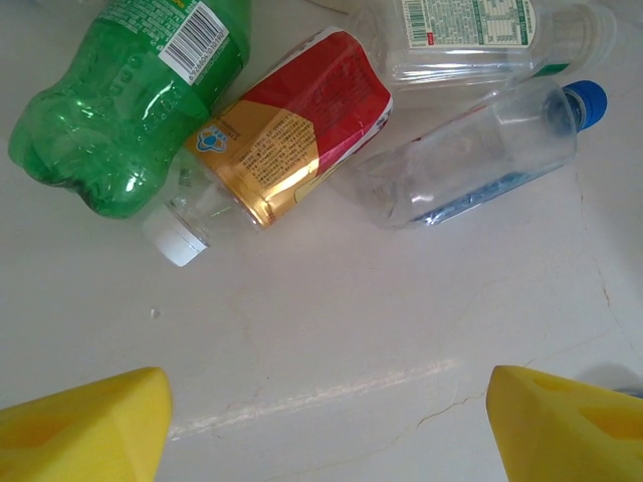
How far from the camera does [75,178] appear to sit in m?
0.160

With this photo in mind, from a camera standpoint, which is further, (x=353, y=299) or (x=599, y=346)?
(x=599, y=346)

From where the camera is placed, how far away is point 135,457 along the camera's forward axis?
0.259 feet

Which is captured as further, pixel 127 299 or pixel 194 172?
pixel 127 299

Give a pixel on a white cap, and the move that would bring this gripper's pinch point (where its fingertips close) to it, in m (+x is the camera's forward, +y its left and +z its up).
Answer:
(178, 239), offset (0.085, 0.067, 0.035)

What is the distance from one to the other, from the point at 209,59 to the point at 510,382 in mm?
167

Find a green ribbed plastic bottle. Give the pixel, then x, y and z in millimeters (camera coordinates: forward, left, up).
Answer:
[122,100], at (160, 82, 57)

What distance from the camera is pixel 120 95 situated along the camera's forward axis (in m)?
0.159

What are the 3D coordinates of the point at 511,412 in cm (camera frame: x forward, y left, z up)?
(8.3, -4.0, -3.7)

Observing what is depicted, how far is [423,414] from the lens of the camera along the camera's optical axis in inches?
9.91

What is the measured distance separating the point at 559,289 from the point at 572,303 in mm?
16

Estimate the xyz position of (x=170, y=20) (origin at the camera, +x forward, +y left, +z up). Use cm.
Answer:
(16.1, 6.2, 9.1)

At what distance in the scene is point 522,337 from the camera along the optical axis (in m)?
0.271

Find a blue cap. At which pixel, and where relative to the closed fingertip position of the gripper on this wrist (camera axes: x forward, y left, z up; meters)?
(592,104), offset (0.145, -0.163, 0.117)

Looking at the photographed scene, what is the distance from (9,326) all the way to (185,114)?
5.54 inches

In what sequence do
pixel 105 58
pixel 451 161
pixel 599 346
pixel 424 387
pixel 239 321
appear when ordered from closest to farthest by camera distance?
pixel 105 58, pixel 451 161, pixel 239 321, pixel 424 387, pixel 599 346

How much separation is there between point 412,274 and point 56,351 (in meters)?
0.204

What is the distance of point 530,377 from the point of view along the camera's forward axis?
3.25 inches

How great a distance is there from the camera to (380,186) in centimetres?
20.8

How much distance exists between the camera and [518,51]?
0.682ft
